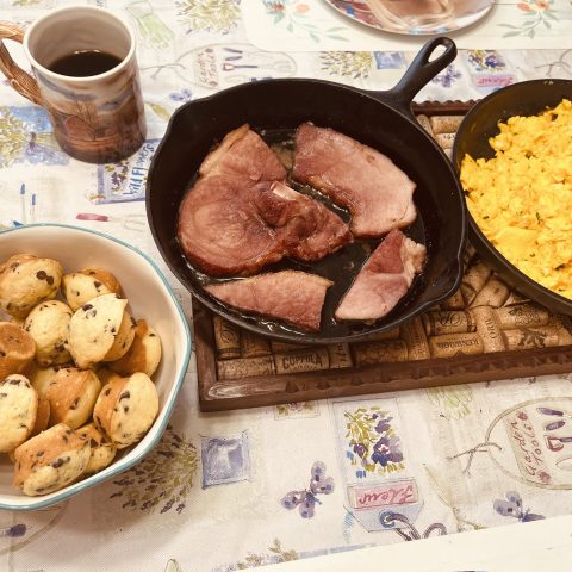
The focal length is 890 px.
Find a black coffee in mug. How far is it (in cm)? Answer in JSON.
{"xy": [84, 63], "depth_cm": 75.7}
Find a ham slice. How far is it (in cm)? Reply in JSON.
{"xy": [252, 212], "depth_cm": 76.6}
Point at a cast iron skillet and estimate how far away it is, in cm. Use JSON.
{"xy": [354, 122], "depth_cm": 80.0}
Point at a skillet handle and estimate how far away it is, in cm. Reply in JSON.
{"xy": [418, 74], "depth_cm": 76.7}
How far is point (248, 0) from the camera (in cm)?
94.0
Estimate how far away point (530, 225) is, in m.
0.783
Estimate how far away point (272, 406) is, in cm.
71.6
